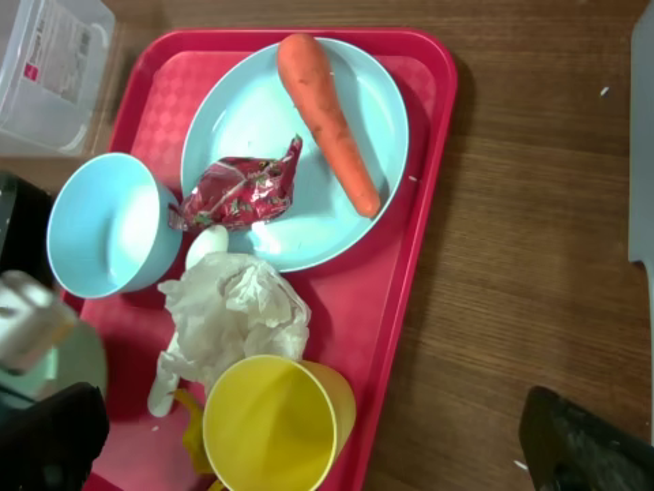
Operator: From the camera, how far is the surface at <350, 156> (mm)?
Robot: 307 mm
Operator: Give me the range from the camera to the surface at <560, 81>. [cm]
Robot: 29.7 cm
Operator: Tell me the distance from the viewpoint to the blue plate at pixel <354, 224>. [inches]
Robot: 12.5 in
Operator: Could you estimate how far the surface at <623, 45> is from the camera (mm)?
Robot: 289 mm
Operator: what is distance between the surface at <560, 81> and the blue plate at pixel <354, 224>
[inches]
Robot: 6.5 in
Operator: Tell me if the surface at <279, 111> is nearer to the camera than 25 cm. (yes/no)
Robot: no
